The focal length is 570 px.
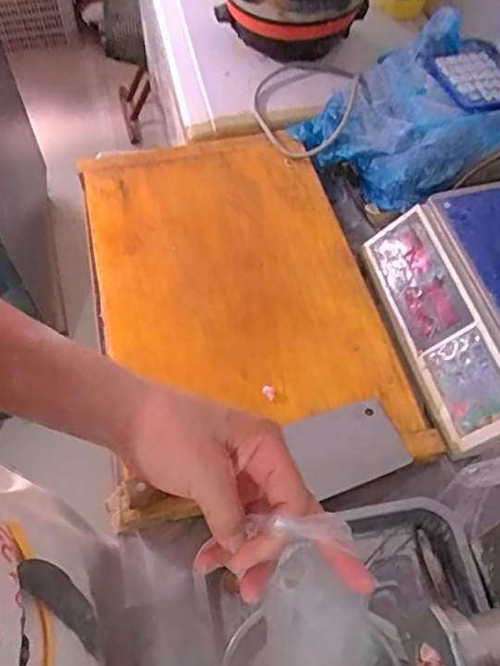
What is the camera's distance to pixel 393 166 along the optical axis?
2.819 feet

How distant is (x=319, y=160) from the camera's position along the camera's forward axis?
3.047 ft

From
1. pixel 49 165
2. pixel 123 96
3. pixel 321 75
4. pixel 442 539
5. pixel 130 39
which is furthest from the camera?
pixel 123 96

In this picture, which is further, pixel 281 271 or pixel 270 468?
pixel 281 271

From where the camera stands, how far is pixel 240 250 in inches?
32.37

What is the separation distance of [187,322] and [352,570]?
0.442m

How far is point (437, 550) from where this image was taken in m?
0.621

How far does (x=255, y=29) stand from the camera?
40.10 inches

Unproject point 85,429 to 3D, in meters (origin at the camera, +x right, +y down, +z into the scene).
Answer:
(-0.111, 0.065, 0.380)

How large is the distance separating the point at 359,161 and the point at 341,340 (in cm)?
32.0

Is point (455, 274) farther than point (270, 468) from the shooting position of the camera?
Yes

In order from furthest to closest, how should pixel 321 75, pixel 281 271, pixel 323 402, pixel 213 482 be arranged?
1. pixel 321 75
2. pixel 281 271
3. pixel 323 402
4. pixel 213 482

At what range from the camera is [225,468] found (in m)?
0.338

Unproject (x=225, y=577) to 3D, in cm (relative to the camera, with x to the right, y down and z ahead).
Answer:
(-2.6, 25.3, 58.5)

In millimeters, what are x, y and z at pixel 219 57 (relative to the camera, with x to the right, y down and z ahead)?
(-58, -507, 1068)

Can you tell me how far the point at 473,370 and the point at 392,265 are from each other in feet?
0.645

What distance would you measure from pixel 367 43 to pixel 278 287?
26.94 inches

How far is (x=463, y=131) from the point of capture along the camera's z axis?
80.2cm

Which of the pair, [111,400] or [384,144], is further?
[384,144]

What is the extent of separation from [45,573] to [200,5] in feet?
3.465

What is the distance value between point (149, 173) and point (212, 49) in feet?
1.113

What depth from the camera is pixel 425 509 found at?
24.75 inches

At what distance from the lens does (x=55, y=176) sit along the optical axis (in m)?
2.055
